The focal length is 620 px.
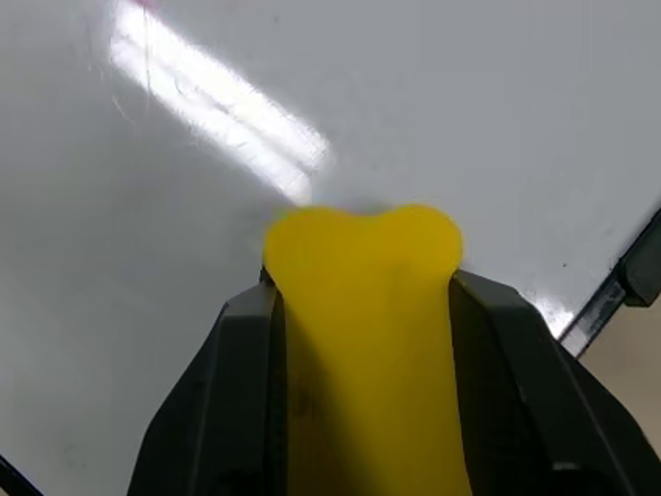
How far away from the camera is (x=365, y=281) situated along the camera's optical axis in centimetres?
9.5

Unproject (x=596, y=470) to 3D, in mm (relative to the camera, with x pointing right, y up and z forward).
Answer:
(27, -23, 63)

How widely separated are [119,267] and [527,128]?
0.081 m

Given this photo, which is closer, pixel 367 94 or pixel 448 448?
pixel 448 448

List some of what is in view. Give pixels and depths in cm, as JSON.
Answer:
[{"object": "eraser", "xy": [367, 340], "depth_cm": 9.2}]

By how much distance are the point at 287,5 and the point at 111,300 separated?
0.067 metres

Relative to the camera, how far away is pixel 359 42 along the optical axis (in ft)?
0.391

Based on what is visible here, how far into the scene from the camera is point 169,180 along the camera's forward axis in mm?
119

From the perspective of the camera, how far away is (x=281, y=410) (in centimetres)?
7.6

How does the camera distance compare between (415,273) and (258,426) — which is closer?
(258,426)

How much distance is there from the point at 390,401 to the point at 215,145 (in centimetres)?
6.0

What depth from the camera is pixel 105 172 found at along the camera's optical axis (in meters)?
0.119

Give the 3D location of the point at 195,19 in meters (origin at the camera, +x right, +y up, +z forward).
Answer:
(-0.027, 0.046, 0.122)

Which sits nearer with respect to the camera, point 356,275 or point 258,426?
point 258,426

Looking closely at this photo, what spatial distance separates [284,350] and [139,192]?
50mm

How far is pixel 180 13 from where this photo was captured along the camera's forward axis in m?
0.122

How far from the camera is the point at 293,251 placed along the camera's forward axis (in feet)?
0.318

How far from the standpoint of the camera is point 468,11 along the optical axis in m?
0.118
